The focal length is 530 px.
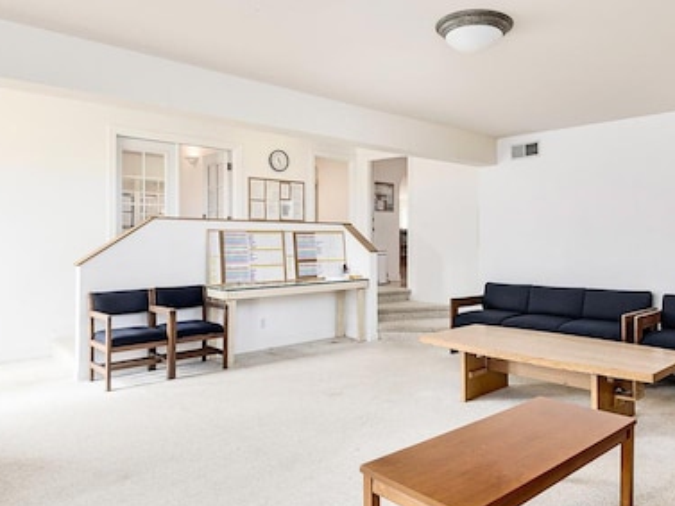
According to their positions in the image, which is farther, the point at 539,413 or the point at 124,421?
the point at 124,421

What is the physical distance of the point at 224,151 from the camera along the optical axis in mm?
7010

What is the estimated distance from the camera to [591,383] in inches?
125

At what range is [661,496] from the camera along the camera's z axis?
2376mm

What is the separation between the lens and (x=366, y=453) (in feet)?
10.1

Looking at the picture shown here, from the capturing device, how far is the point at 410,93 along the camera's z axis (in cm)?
445

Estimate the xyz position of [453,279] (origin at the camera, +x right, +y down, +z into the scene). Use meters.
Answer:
(1.72, 0.38, 7.54)

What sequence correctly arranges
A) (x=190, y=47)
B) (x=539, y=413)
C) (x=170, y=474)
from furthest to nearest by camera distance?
(x=190, y=47)
(x=170, y=474)
(x=539, y=413)

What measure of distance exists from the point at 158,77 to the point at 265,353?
307 centimetres

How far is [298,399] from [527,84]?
3.06 metres

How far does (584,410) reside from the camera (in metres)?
2.45

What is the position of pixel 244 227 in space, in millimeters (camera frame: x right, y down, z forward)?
(-969, -288, 5972)

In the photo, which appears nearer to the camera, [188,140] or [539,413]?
[539,413]

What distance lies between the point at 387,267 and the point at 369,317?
12.9 ft

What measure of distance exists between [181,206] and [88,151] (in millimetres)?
1301

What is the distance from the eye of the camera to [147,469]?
10.1ft

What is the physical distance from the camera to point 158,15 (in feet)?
10.1

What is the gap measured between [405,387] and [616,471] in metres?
1.92

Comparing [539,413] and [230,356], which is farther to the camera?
[230,356]

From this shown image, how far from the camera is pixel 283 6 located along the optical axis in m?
2.85

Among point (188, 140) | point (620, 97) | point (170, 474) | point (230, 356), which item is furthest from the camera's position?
point (188, 140)

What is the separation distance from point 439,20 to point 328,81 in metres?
1.45

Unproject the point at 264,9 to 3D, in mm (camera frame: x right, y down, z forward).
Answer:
(-385, -1334, 2912)
